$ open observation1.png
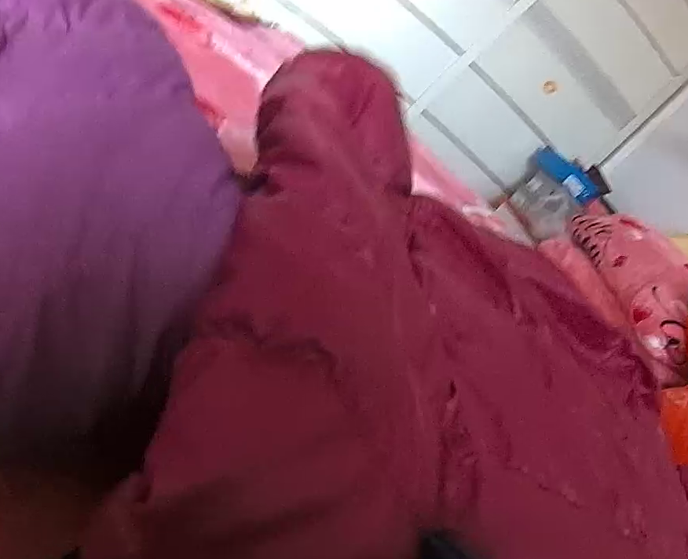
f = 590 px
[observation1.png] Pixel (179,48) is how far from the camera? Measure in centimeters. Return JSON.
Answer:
{"answer_cm": 45.7}
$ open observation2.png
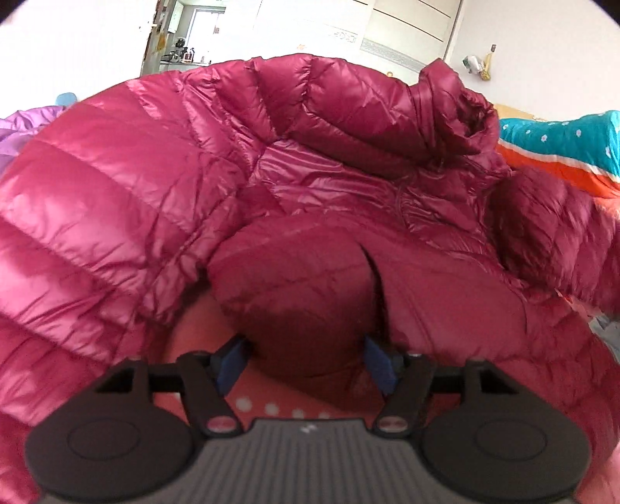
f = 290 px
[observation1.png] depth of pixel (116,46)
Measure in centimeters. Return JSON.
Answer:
{"answer_cm": 17.1}
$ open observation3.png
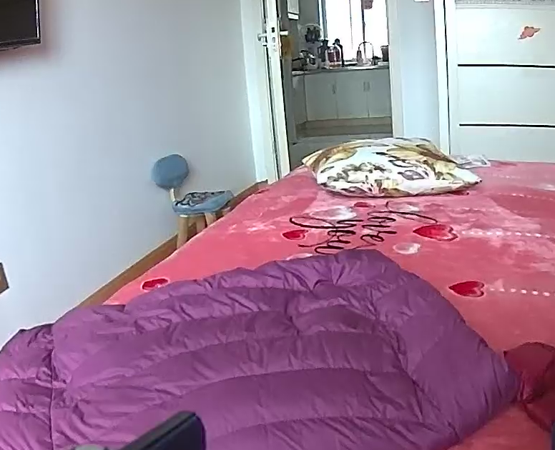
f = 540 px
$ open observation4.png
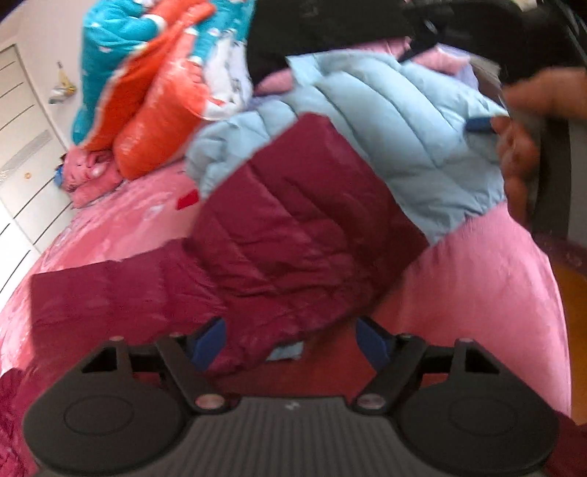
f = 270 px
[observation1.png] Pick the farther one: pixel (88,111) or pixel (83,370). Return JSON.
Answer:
{"answer": "pixel (88,111)"}
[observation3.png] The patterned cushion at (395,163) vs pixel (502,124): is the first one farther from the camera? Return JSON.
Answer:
{"answer": false}
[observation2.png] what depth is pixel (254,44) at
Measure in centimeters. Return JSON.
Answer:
{"answer_cm": 151.6}
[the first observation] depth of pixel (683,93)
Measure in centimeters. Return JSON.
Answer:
{"answer_cm": 203.1}
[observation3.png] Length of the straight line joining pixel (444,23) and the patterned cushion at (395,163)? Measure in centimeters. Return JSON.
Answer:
{"answer_cm": 135.7}
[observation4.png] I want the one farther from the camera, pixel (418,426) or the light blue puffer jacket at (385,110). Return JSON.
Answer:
{"answer": "light blue puffer jacket at (385,110)"}
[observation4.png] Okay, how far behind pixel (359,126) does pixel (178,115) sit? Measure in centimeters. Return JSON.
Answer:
{"answer_cm": 22.0}
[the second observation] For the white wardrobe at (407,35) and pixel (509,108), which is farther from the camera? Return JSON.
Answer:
{"answer": "white wardrobe at (407,35)"}
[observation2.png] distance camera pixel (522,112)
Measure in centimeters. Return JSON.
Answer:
{"answer_cm": 105.9}
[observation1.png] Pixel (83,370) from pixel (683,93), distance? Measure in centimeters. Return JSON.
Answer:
{"answer_cm": 254.4}
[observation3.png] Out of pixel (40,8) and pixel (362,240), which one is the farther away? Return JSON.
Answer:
{"answer": "pixel (40,8)"}
